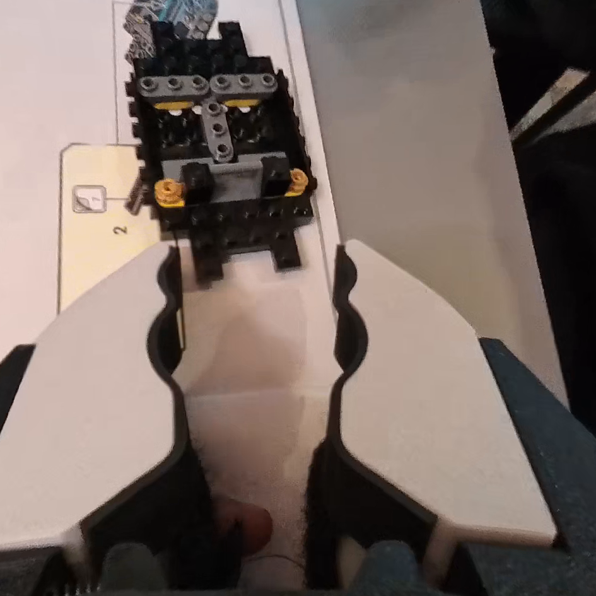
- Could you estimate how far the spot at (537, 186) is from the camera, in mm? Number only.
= 275
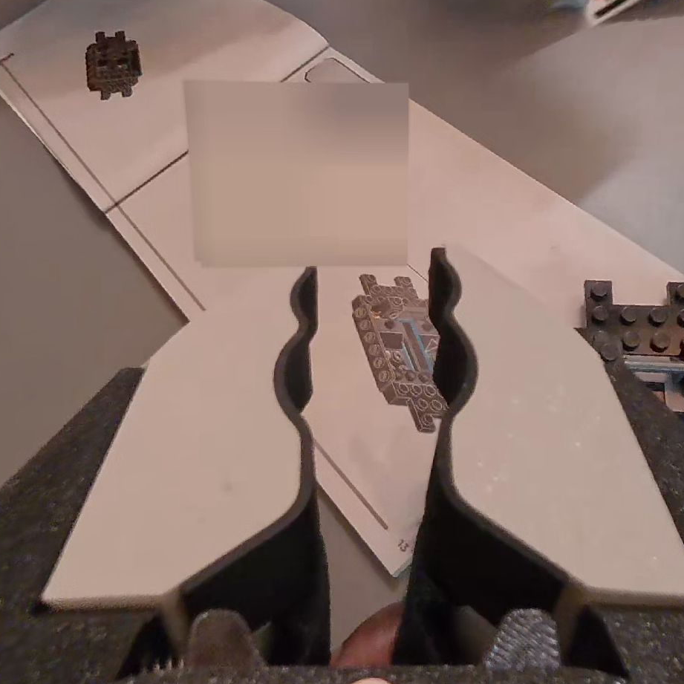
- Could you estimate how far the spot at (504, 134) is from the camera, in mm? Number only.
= 227
